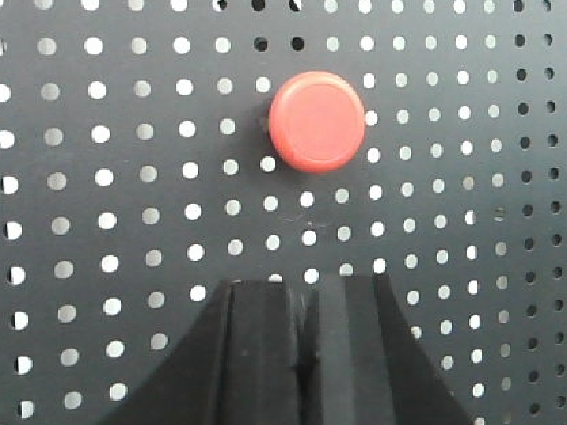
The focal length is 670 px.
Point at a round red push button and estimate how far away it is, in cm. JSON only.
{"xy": [318, 110], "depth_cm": 24.6}
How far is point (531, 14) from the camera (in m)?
0.311
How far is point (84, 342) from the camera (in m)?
0.242
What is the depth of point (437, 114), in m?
0.295
